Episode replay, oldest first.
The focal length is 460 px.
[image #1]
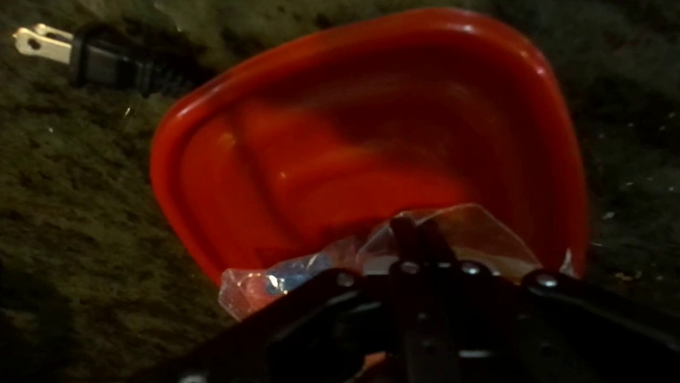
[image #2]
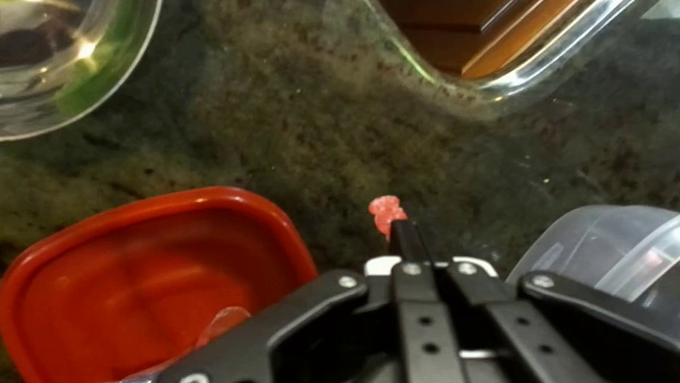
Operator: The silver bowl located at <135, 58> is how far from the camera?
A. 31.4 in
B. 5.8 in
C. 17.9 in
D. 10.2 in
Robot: B. 5.8 in
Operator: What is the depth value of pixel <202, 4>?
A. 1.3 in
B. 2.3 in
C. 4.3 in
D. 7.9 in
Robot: D. 7.9 in
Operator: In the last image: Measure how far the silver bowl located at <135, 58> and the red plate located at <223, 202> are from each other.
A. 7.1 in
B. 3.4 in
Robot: B. 3.4 in
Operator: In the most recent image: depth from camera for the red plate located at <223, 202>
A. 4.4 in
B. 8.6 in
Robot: B. 8.6 in
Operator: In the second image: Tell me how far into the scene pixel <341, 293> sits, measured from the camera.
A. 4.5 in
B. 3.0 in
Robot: A. 4.5 in
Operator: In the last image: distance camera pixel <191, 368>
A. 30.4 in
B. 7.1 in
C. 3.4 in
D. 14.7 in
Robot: C. 3.4 in
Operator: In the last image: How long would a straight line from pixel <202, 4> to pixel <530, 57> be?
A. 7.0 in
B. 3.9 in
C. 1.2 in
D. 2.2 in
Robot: A. 7.0 in
